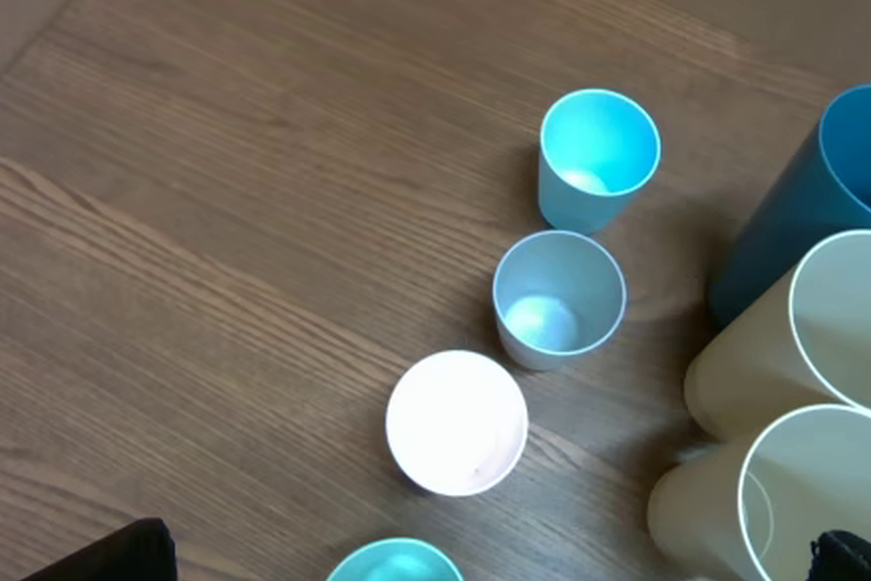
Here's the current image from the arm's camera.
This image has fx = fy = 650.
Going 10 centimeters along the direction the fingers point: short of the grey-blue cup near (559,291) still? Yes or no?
yes
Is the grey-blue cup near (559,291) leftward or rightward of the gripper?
The answer is right.
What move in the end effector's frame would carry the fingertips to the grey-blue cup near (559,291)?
It's 4.1 centimeters right, 10.1 centimeters down and 33.3 centimeters forward.
